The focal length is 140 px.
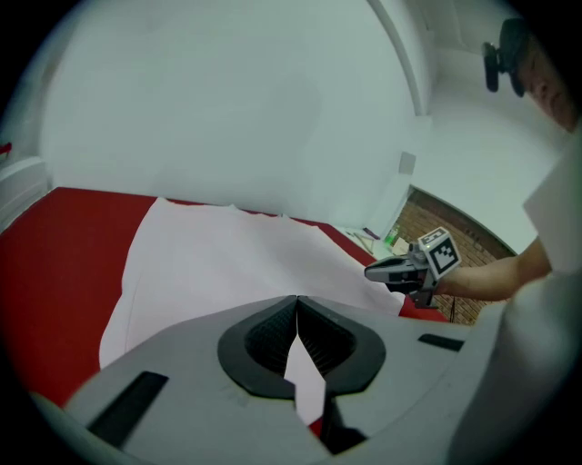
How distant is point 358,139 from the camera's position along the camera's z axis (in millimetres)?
616

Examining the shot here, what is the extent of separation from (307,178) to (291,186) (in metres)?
0.09

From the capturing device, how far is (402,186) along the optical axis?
1125 millimetres

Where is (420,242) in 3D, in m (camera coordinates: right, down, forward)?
(0.265, 0.026, 0.228)

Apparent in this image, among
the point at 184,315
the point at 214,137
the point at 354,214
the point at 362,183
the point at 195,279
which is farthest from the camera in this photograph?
the point at 354,214

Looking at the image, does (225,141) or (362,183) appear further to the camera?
(362,183)

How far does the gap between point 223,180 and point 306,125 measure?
0.36 meters

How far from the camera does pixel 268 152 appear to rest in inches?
16.52

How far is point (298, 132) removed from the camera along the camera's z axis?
0.43m

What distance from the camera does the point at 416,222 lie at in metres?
1.16

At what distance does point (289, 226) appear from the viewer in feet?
1.61

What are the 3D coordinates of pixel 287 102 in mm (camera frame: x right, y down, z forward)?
(-21, -416, 352)

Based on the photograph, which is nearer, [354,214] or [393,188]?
[354,214]

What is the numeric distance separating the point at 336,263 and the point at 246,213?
31.5cm

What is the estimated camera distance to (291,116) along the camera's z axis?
0.39 metres

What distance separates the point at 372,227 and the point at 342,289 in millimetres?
1246

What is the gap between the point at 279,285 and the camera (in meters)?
0.22

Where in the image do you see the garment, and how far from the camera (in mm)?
[228, 264], 208 mm
